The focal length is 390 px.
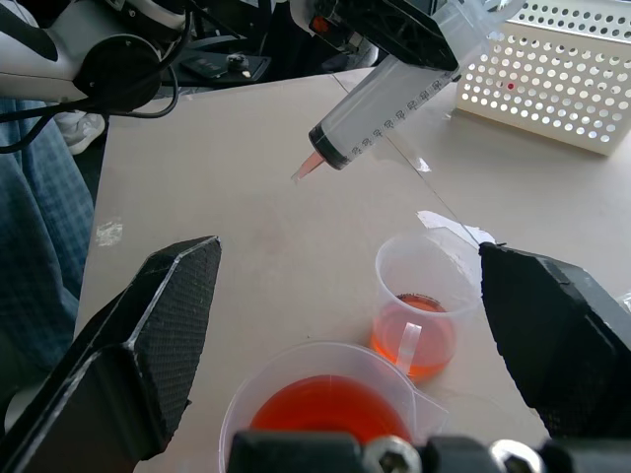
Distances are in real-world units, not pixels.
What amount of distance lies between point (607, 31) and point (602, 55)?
0.156 metres

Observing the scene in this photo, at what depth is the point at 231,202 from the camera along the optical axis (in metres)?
0.442

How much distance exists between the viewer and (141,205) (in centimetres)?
44.1

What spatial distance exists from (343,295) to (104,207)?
0.973ft

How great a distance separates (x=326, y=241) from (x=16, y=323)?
38.12 inches

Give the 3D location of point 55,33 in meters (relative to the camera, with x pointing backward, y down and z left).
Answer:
(-0.266, -0.143, 0.178)

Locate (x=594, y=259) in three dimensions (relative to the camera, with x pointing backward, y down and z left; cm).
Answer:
(-36.0, 1.9, -26.4)

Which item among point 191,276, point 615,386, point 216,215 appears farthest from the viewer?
point 216,215

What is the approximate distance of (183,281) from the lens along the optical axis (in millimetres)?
78

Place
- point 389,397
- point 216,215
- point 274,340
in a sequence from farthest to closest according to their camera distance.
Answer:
point 216,215
point 274,340
point 389,397

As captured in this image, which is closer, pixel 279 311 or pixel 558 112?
pixel 279 311

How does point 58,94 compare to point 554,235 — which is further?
point 554,235

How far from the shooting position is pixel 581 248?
1.219 ft

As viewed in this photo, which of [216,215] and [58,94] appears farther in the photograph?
[216,215]

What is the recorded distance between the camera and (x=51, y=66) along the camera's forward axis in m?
0.257

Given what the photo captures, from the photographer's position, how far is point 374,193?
1.466 ft

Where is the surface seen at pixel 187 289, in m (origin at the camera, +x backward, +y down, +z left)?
(-0.079, 0.010, 0.025)

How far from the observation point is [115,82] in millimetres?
284

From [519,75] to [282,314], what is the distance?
442mm

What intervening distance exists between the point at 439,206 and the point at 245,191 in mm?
221

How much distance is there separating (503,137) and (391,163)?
165 mm

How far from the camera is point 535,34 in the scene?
466 millimetres

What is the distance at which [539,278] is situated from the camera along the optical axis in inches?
2.99
